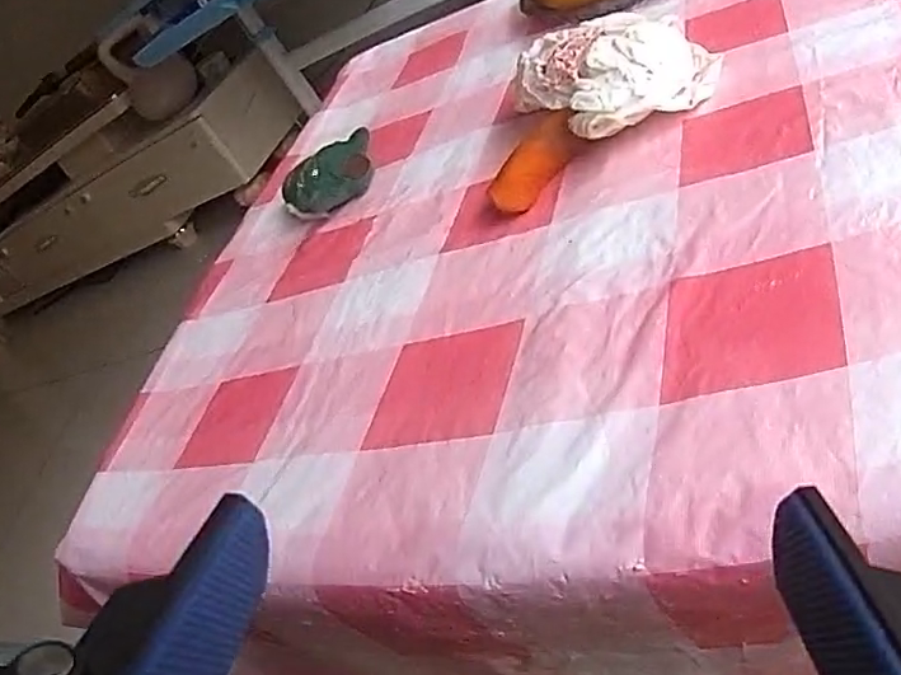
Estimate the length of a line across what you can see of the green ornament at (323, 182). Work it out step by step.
Real span: about 5.7 cm
Opposite edges: (286, 206), (369, 153)
Span in pixels = sqrt((369 - 286)^2 + (206 - 153)^2) = 98 px
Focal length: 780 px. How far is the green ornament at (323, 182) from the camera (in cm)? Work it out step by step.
Depth = focal length * real span / span in pixels = 780 * 5.7 / 98 = 45.4 cm
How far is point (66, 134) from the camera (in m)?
1.685
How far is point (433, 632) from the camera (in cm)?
22.7
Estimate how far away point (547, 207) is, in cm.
33.1
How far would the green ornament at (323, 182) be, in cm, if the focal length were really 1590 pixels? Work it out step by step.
Depth = focal length * real span / span in pixels = 1590 * 5.7 / 98 = 92.5 cm
